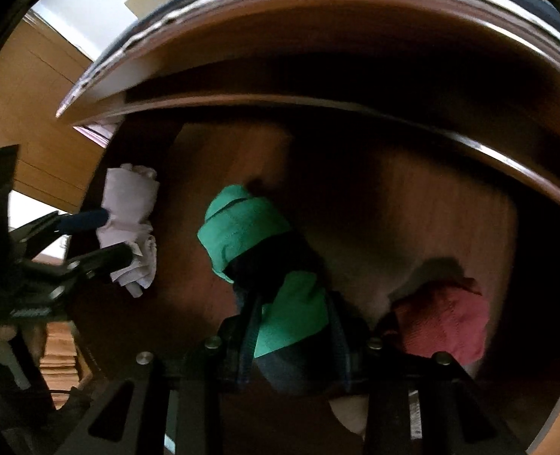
How far away from the viewer does the point at (298, 293) sit?
A. 2.6cm
B. 5.6cm
C. 1.3cm
D. 11.8cm
Answer: D
From where this photo was taken, how far away is the point at (307, 282)?
A. 19.4cm
B. 12.2cm
C. 30.8cm
Answer: B
I want to know how far the point at (220, 262) is from the camera.
A. 47.4cm
B. 13.6cm
C. 25.4cm
D. 88.7cm
Answer: B
Is the point at (261, 182) in excess of 14cm from the lens?
A. Yes
B. No
Answer: A
The point at (269, 162) is further than the point at (356, 281) by how much?
A. 4.7cm
B. 1.4cm
C. 2.6cm
D. 8.7cm
Answer: A
